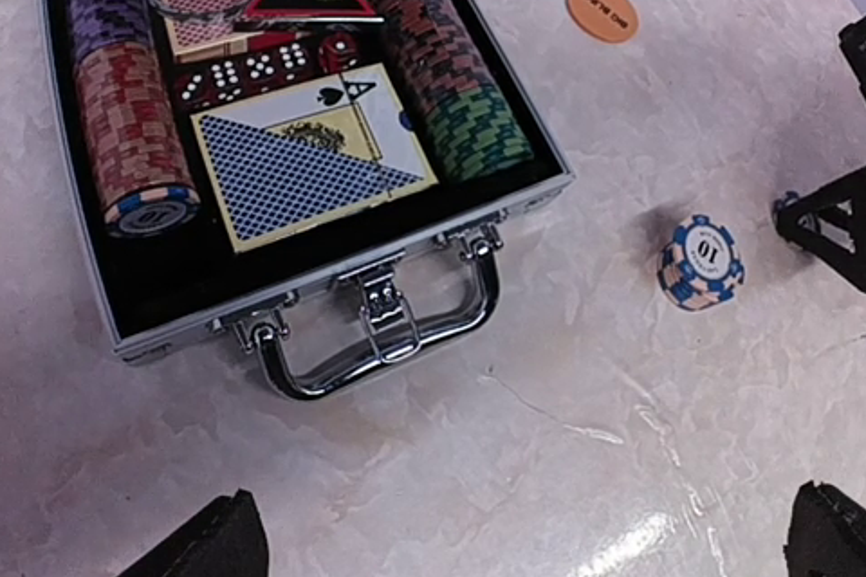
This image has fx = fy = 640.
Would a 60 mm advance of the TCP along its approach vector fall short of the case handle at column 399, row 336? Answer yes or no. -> yes
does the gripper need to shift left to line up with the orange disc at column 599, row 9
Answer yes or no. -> no
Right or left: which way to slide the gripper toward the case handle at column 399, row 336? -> left
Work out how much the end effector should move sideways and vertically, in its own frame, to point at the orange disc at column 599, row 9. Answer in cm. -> right 5.2 cm, up 3.6 cm
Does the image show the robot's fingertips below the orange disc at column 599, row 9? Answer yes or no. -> yes
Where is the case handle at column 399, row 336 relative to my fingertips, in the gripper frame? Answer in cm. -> left 4.7 cm, down 6.3 cm, forward 13.9 cm
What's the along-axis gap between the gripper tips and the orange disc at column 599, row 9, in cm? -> 33.6 cm
